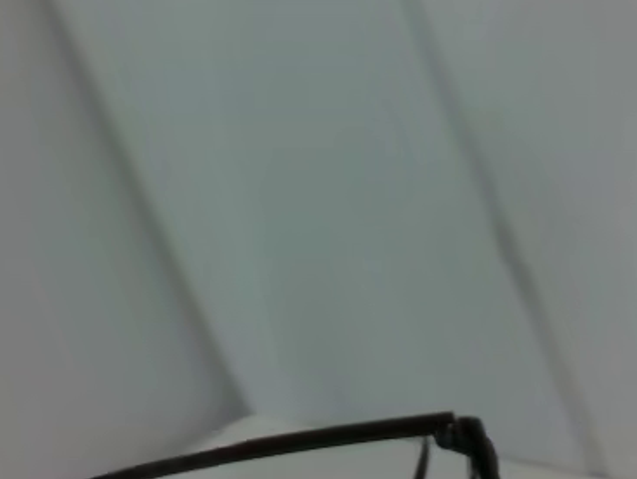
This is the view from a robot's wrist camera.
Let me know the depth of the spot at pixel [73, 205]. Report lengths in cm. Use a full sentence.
Along the camera's viewing axis, the spot at pixel [73, 205] is 86.0cm out.
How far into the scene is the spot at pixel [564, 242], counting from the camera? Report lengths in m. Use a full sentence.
The spot at pixel [564, 242] lies at roughly 0.537m from the camera.
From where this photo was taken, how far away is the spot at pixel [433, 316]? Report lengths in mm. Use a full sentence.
Along the camera's viewing axis, the spot at pixel [433, 316] is 661mm out.
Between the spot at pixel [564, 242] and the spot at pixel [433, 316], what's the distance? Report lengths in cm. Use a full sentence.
The distance from the spot at pixel [564, 242] to the spot at pixel [433, 316] is 14.2cm.
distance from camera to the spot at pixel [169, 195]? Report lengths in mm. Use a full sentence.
Seen from the camera, the spot at pixel [169, 195] lies at a depth of 861mm.
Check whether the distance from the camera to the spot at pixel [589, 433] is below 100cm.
yes
